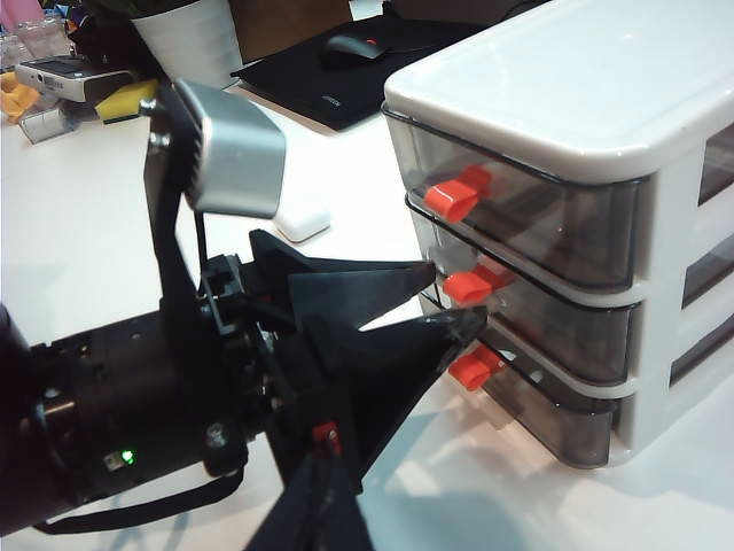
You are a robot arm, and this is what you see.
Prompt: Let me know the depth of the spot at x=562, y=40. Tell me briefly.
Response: Its depth is about 22.3 centimeters.

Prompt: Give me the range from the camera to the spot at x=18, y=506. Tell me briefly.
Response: About 16.3 centimeters from the camera.

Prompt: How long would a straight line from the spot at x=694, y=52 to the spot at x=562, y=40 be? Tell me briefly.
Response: Approximately 5.8 centimeters.

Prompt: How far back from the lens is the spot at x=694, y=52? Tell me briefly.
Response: It's about 17.9 centimeters away.

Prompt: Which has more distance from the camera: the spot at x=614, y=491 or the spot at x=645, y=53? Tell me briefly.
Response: It would be the spot at x=614, y=491.

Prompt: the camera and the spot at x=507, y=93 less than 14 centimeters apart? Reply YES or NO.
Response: NO

